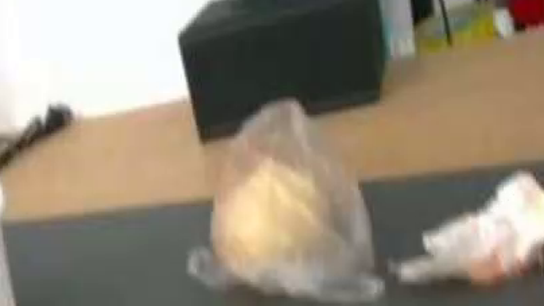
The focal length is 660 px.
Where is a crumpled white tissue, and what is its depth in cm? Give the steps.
Location: (509, 229)
Edges: (489, 200), (510, 278)
Span in pixels = sqrt((510 - 489)^2 + (278 - 200)^2) = 81 px
Real span ≈ 4.6 cm
Distance from the camera = focal length * real span / span in pixels = 660 * 4.6 / 81 = 37.5 cm
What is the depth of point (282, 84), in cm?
68.4
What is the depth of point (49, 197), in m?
0.751
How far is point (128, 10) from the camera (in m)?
0.912
